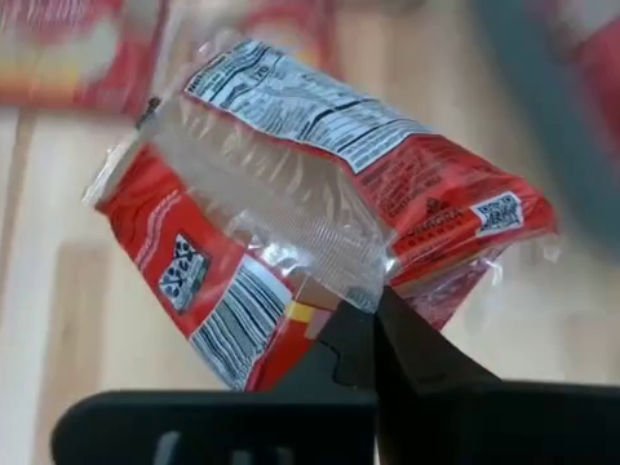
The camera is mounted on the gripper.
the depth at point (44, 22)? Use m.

0.311 m

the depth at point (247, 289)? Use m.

0.117 m

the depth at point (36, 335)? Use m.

0.276 m

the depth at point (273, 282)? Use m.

0.114 m

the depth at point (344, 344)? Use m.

0.073 m

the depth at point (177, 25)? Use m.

0.320 m

